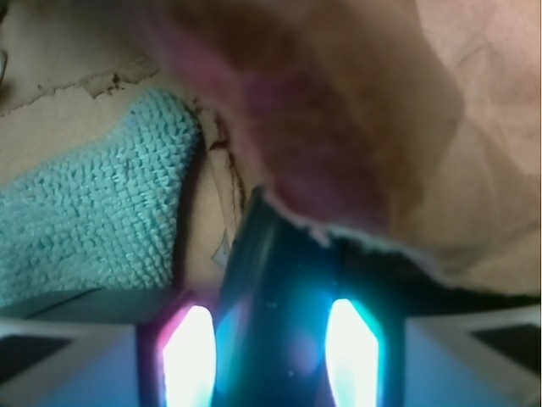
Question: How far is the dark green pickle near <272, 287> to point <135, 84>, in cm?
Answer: Around 6.8 cm.

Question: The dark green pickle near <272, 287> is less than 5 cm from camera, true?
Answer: No.

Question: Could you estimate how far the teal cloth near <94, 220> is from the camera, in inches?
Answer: 2.8 in, roughly.

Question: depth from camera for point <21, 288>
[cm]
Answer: 7.1 cm from the camera.

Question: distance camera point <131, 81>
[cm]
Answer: About 7.7 cm.

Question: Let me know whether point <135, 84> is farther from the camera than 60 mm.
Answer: Yes.

